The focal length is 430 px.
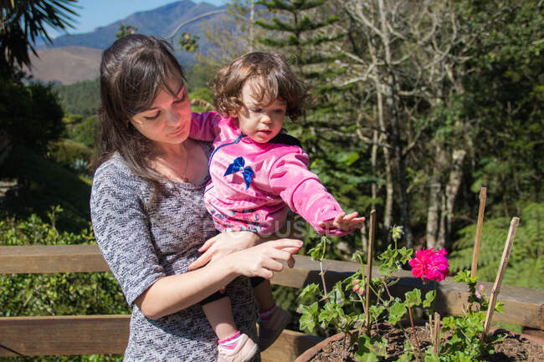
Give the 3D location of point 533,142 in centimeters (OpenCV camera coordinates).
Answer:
(403, -59, 669)

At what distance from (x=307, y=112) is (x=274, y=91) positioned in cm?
499

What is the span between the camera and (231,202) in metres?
1.30

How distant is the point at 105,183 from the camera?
1.15 meters

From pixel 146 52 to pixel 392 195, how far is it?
271 inches

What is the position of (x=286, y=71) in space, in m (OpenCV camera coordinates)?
(0.05, -0.34, 1.36)

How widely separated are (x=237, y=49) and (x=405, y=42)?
4.07 meters

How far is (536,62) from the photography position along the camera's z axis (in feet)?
22.4

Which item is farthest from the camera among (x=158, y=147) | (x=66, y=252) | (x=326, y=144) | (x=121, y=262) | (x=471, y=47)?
(x=471, y=47)

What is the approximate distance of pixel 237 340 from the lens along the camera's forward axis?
4.07 feet

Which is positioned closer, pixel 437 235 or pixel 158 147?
pixel 158 147

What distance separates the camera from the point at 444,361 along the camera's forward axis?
1.05 metres

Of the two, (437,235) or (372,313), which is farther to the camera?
(437,235)

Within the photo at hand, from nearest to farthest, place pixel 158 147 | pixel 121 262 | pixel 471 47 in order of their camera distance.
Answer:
pixel 121 262, pixel 158 147, pixel 471 47

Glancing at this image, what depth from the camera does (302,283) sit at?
1.66m

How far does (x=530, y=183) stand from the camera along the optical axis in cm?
684

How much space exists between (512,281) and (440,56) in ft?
13.5

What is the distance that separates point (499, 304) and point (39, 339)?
1790mm

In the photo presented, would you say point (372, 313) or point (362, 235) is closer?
point (372, 313)

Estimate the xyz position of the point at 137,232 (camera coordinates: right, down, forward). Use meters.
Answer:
(-0.34, 0.13, 1.11)

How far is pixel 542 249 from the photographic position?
14.6 ft

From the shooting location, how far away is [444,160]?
784 cm

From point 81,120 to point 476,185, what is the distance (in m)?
28.0
